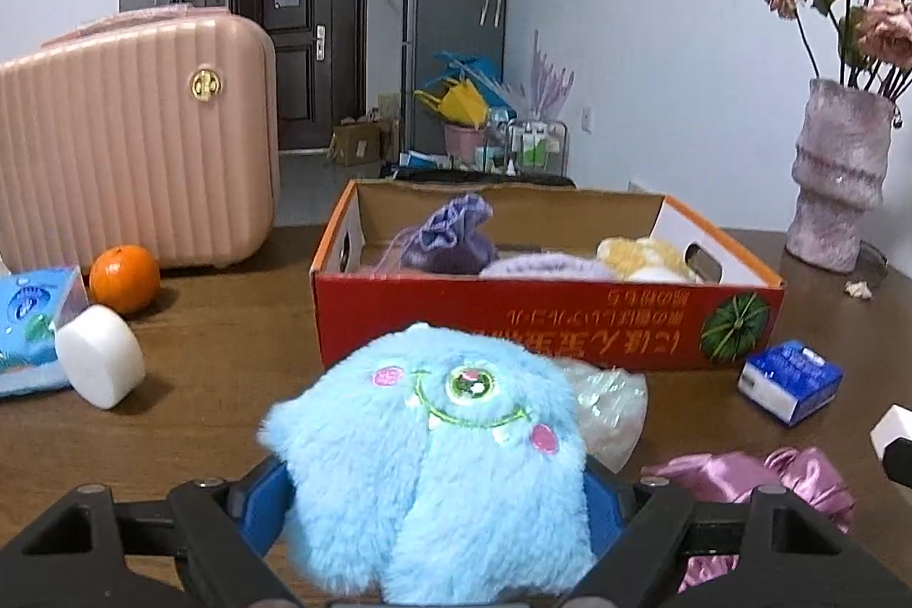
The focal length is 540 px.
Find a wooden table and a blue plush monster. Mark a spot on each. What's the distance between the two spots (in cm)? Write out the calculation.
Wooden table: pixel (205, 418), depth ≈ 30.2 cm
Blue plush monster: pixel (429, 455), depth ≈ 12.4 cm
Offset across the image ≈ 13.9 cm
Depth offset = 30.2 - 12.4 = 17.8 cm
Straight-line distance = √(offset across the image² + depth offset²) = √(13.9² + 17.8²) = 22.6 cm
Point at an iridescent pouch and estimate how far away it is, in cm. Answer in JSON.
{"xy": [607, 410], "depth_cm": 23.6}
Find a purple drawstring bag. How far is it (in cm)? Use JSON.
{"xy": [448, 238], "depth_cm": 35.8}
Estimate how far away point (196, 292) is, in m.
0.446
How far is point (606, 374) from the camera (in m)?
0.250
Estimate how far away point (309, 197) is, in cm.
334.4
